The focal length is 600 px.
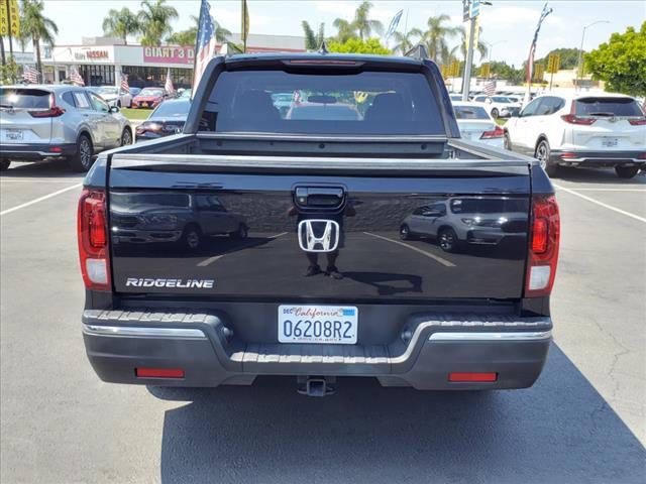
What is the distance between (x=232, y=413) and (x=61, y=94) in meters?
10.9

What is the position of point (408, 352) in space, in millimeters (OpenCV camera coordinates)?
(368, 477, 2604)

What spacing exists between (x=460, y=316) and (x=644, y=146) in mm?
11925

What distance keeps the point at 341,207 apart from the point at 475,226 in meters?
0.58

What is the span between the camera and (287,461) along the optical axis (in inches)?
121

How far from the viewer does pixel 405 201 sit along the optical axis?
2566mm

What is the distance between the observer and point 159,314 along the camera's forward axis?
2648 millimetres

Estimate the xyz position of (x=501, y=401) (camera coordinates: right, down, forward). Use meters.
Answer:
(1.09, 0.98, 3.71)

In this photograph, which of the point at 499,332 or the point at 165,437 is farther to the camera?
the point at 165,437

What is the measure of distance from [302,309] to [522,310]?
3.25ft

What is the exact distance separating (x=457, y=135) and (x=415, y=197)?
1.69 m

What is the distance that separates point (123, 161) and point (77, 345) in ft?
7.82

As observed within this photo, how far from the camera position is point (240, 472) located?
2.99m

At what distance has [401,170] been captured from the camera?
2.54 metres

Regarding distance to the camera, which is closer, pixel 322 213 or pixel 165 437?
pixel 322 213

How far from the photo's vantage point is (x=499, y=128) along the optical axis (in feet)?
45.4

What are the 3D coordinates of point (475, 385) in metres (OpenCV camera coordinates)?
(0.68, 0.64, 2.69)

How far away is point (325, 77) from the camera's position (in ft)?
13.9

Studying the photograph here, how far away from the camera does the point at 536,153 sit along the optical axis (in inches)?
555

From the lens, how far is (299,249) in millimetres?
2590
